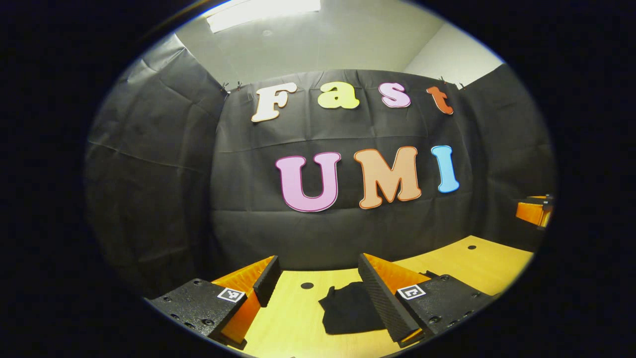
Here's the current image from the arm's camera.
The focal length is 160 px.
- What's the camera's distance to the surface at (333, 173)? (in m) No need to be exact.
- Roughly 0.73 metres.
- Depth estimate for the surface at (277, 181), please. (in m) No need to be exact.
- It's about 0.76 metres away.
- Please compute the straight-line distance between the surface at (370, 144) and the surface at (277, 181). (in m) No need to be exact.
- It's about 0.51 metres.
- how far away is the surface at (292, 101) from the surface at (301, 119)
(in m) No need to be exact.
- It's about 0.17 metres.
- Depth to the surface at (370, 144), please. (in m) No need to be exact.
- Around 0.73 metres.
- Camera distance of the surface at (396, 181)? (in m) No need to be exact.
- The depth is 0.69 metres.
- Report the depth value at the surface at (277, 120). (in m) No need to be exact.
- 0.81 metres from the camera.
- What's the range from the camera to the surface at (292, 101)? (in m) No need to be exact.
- It's about 0.82 metres away.
